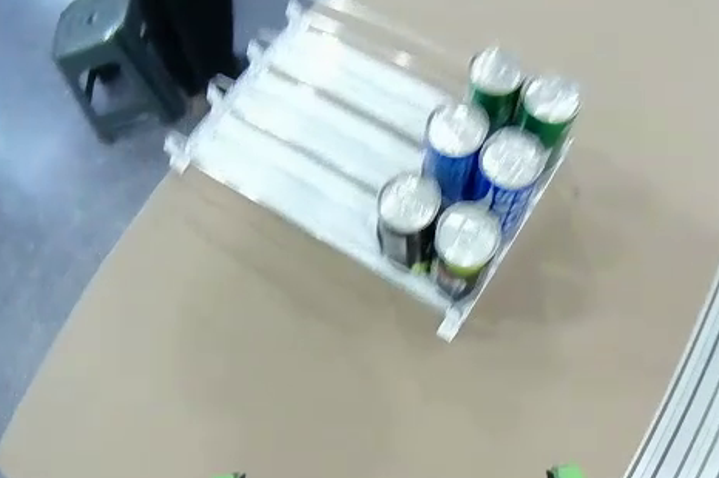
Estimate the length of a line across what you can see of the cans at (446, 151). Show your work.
Real size ~ 4.4 cm
Opposite edges: (424, 145), (476, 159)
Size in pixels = sqrt((476 - 424)**2 + (159 - 145)**2) = 54 px
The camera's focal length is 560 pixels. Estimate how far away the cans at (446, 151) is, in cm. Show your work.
Distance = focal length * real size / size in pixels = 560 * 4.4 / 54 = 45.6 cm
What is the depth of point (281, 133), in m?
0.60
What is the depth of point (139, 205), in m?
1.58
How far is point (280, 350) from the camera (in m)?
0.55
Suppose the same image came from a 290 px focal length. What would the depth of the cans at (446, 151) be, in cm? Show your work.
Distance = focal length * real size / size in pixels = 290 * 4.4 / 54 = 23.6 cm
